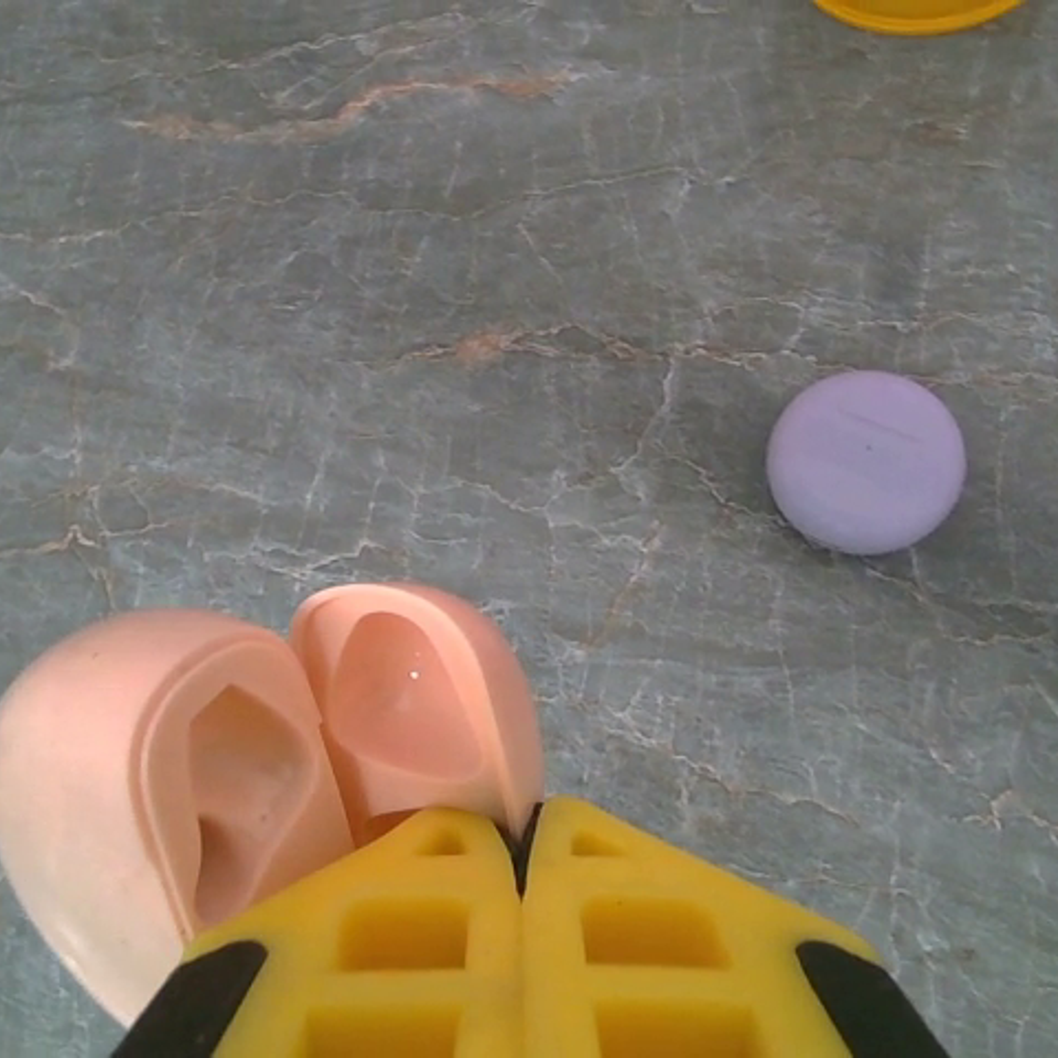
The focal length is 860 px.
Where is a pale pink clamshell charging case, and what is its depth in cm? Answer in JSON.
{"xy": [232, 794], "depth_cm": 7.8}
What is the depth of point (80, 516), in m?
0.292
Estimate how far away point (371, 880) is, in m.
0.073
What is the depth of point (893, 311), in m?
0.250
